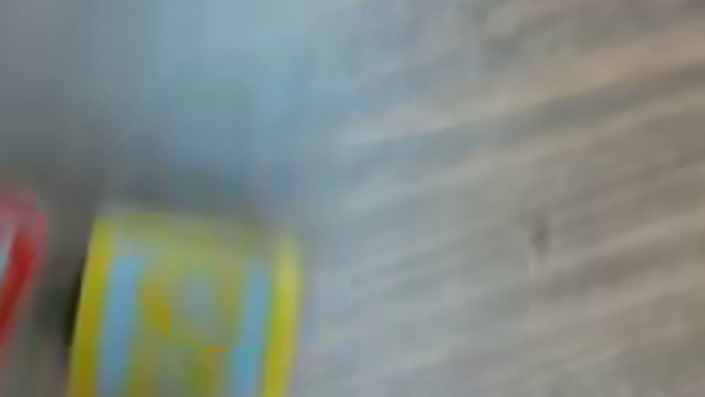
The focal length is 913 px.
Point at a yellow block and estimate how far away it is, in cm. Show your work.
Location: (186, 334)
Opposite edges: (76, 320), (292, 354)
Apparent size = √((292 - 76)² + (354 - 320)²) = 219 px
Real size ≈ 3.0 cm
Depth = focal length × real size / apparent size = 913 × 3.0 / 219 = 12.5 cm
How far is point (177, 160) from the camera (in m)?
0.155
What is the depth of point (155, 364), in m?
0.126
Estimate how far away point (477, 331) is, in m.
0.168
